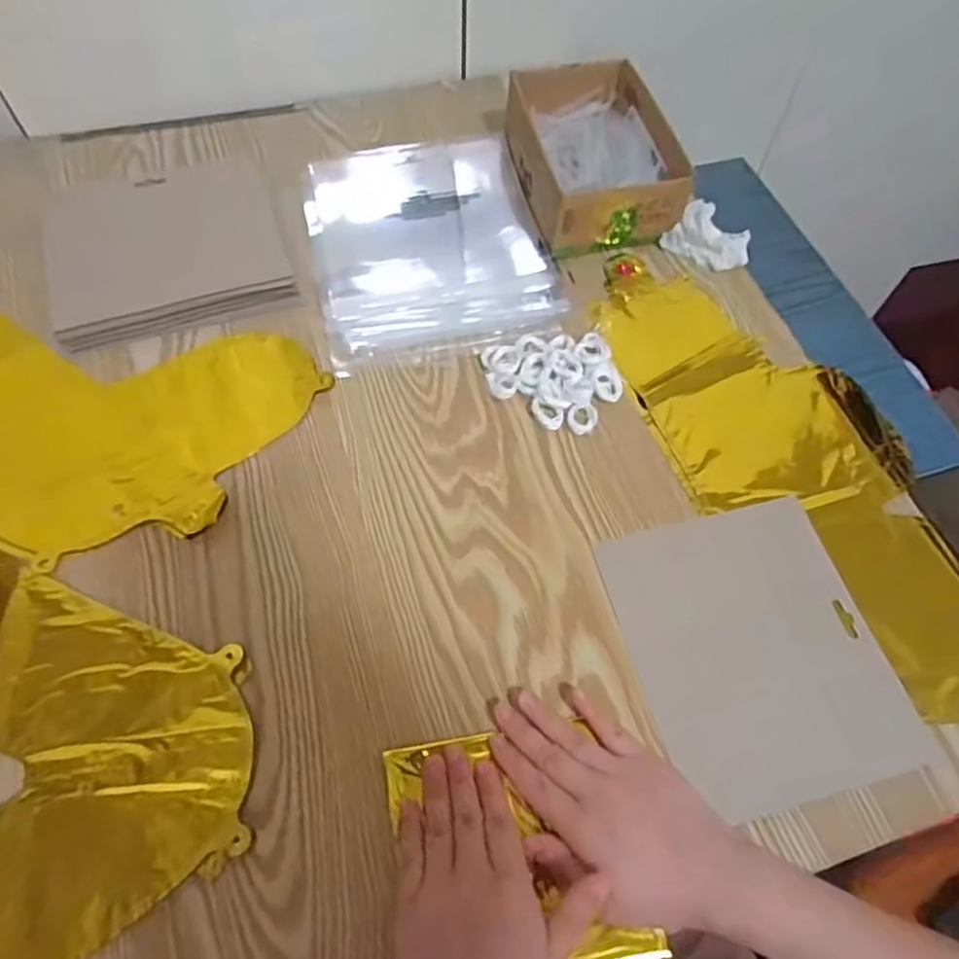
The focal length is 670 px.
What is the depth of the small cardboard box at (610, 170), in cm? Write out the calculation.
Opposite edges: (598, 61), (598, 249)
Real size ~ 17.6 cm
Size in the image = 249 - 61 = 188 px
Distance = focal length * real size / size in the image = 670 * 17.6 / 188 = 62.7 cm
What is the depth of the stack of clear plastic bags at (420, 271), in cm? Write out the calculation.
Opposite edges: (321, 311), (554, 264)
Real size ~ 22.1 cm
Size in the image = sqrt((554 - 321)**2 + (311 - 264)**2) = 238 px
Distance = focal length * real size / size in the image = 670 * 22.1 / 238 = 62.2 cm
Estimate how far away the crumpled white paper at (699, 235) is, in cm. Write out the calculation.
Opposite edges: (674, 225), (748, 262)
Real size ~ 7.6 cm
Size in the image = sqrt((748 - 674)**2 + (262 - 225)**2) = 83 px
Distance = focal length * real size / size in the image = 670 * 7.6 / 83 = 61.3 cm
